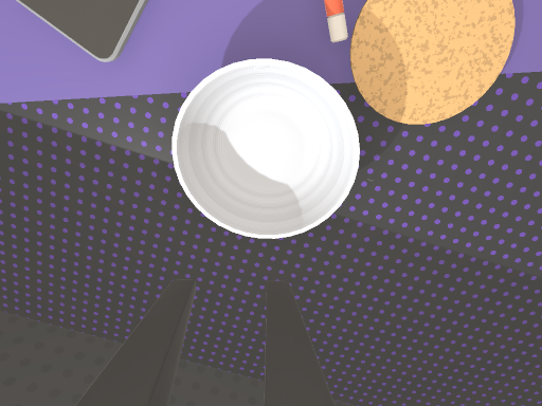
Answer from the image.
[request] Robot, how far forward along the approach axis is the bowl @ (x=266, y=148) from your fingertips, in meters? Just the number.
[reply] 0.153
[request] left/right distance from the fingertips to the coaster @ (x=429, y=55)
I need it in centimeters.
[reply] 10.4 to the right
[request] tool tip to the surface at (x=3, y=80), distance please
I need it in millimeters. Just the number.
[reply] 239
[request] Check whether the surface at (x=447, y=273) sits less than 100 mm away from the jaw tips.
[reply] No.
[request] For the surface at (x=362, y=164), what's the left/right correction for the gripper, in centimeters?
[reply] 7.4 to the right
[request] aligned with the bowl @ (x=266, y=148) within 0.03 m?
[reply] Yes.
